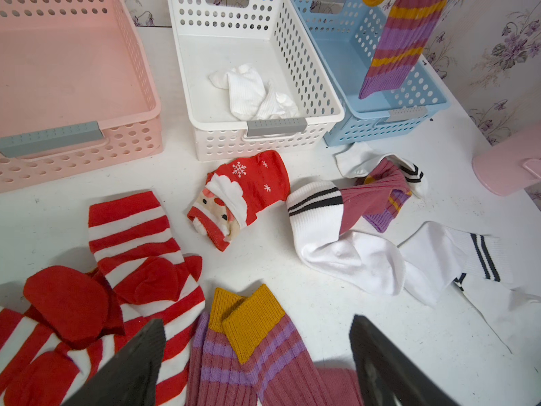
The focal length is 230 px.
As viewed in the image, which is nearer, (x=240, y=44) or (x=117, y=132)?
(x=117, y=132)

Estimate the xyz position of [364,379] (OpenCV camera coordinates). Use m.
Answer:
(0.035, 0.061, 0.087)

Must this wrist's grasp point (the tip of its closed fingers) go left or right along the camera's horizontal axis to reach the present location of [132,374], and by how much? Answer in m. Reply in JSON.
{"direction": "left", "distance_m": 0.039}

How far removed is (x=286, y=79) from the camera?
1.437ft

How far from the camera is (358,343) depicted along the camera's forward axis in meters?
0.091

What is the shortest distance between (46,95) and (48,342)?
0.994 feet

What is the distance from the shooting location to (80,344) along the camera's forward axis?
19.1 centimetres

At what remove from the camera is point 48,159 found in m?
0.231

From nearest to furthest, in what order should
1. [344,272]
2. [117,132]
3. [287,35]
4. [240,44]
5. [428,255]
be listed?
[117,132] → [344,272] → [428,255] → [287,35] → [240,44]

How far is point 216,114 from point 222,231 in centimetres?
19.3

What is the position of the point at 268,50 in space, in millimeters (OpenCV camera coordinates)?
(-5, -292, 462)

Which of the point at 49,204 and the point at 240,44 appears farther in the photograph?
the point at 240,44

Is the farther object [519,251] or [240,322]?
[519,251]

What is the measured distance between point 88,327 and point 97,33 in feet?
1.400

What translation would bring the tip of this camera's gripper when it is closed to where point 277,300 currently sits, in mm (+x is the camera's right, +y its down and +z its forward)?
(13, 59, 176)

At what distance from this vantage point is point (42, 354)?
0.180 m

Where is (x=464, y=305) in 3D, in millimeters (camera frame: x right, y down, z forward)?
(283, 140, 351)

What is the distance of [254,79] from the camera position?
363mm

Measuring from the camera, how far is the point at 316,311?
0.949 feet

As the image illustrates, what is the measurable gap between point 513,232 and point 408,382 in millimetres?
552

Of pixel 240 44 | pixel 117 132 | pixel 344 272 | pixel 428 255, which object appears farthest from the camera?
pixel 240 44

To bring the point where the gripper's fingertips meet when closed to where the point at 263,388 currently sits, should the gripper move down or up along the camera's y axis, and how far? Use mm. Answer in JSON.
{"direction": "down", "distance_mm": 126}

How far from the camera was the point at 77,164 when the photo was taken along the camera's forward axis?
10.12 inches

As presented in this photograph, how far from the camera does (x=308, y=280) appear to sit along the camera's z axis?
0.302 m

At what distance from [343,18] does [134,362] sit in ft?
2.096

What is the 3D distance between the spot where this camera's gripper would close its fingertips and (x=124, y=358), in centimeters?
4.9

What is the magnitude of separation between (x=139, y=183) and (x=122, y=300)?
142mm
